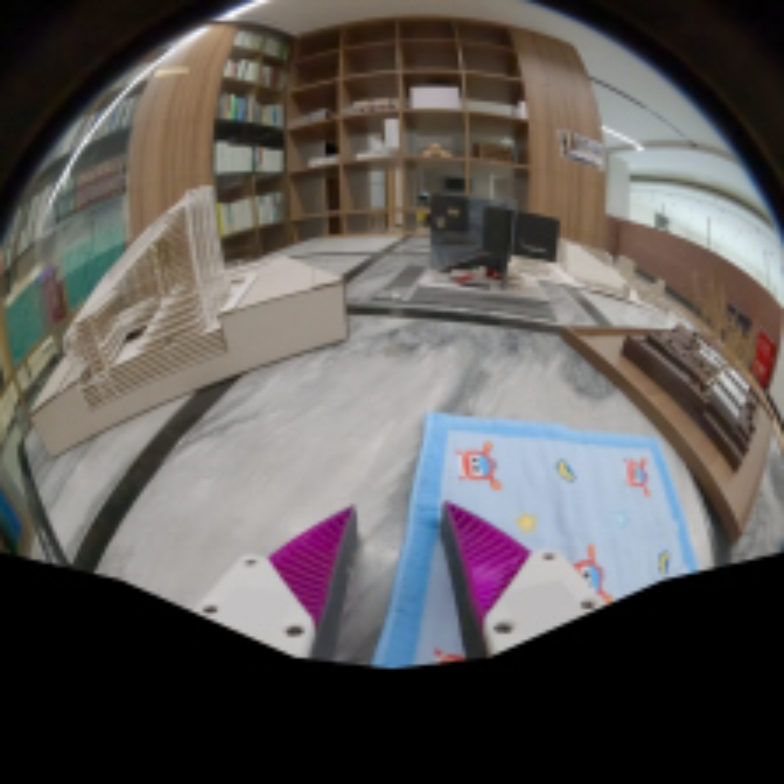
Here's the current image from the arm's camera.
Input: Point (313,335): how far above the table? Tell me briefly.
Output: It's 2.4 centimetres up.
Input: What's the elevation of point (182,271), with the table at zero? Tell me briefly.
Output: Its height is 15.3 centimetres.
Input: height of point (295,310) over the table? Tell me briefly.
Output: It's 6.3 centimetres up.
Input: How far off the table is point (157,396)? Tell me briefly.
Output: It's 1.5 centimetres up.
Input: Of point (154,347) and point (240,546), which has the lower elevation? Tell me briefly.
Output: Point (240,546) is lower.
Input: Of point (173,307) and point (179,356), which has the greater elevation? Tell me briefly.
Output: It's point (173,307).
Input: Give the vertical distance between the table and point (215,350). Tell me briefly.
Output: It's 4.5 centimetres up.
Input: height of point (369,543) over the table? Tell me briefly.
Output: It's 0.0 centimetres up.
